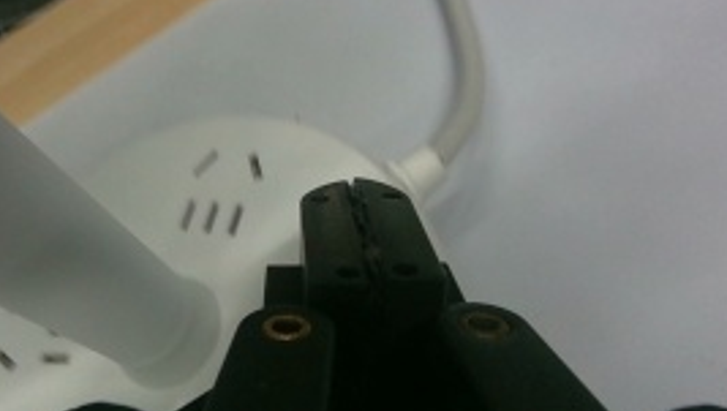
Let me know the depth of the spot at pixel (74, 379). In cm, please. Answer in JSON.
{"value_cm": 12.0}
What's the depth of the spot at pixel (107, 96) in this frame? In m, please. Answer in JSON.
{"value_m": 0.208}
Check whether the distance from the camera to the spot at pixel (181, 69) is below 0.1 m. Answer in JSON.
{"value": false}
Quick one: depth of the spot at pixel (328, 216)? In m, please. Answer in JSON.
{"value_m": 0.097}
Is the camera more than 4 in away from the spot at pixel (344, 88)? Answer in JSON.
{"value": true}
